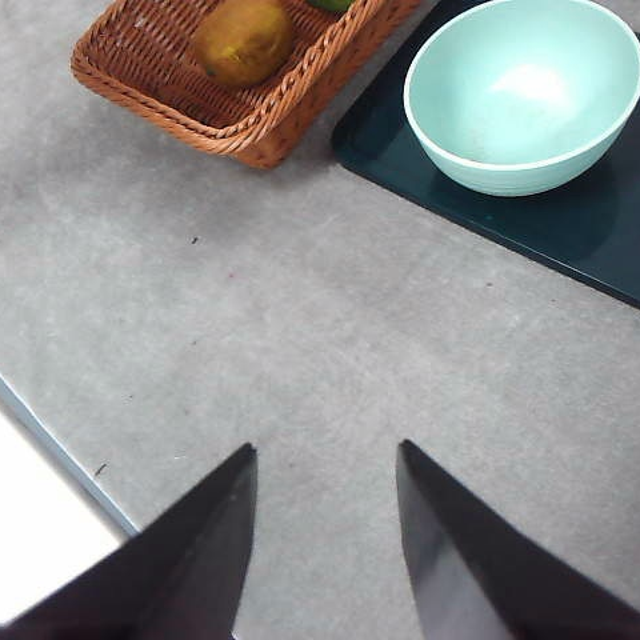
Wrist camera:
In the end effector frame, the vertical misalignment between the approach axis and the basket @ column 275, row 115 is six centimetres up.
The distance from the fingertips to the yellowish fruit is thirty-six centimetres.
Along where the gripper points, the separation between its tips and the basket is twenty-seven centimetres.
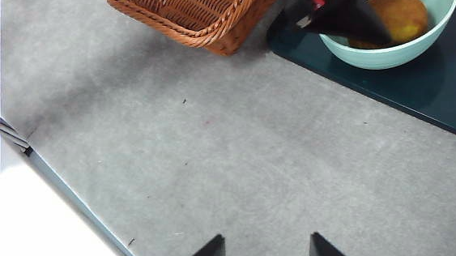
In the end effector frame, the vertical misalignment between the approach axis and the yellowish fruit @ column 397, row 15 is seven centimetres up.
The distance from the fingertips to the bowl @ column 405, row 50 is twenty-three centimetres.
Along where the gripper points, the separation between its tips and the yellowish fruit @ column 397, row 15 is twenty-three centimetres.
